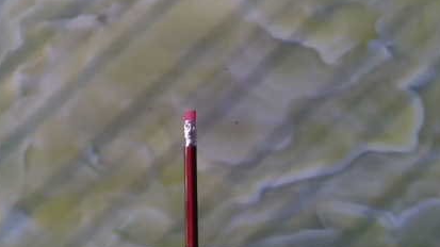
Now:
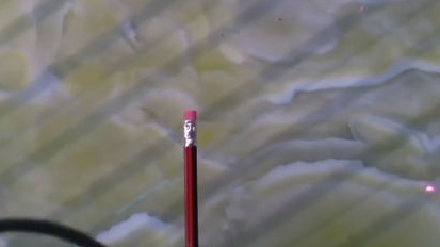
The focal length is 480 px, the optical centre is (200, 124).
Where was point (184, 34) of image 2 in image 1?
[146, 150]
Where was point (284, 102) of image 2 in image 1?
[254, 202]
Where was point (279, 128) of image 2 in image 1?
[253, 228]
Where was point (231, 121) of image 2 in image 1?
[205, 229]
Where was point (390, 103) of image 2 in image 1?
[353, 187]
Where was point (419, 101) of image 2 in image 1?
[379, 181]
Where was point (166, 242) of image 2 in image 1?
out of view
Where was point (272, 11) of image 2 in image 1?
[227, 116]
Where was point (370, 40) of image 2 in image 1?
[323, 130]
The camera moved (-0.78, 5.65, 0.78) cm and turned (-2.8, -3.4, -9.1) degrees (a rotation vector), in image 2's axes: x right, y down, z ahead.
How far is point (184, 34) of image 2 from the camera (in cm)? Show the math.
In image 1: (146, 150)
Lens distortion: small
Without the rotation = (146, 150) rotated by (2.8, 3.4, 9.1) degrees = (173, 120)
Disparity in y = 120 − 34 = 86 px
Pixels from centre = 120 − 124 = -4 px
Depth = (focal length × move down − pixels from centre × move ahead) / disparity = (480 × 5.65 − (-4) × 0.78) / 86 = (2712 − (-3.12)) / 86 = 2715.12 / 86 = 31.6 cm
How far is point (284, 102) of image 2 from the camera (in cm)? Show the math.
In image 1: (254, 202)
Lens distortion: small
Without the rotation = (254, 202) rotated by (2.8, 3.4, 9.1) degrees = (271, 188)
Disparity in y = 188 − 102 = 86 px
Pixels from centre = 188 − 124 = 64 px
Depth = (focal length × move down − pixels from centre × move ahead) / disparity = (480 × 5.65 − 64 × 0.78) / 86 = (2712 − 49.92) / 86 = 2662.08 / 86 = 31.0 cm
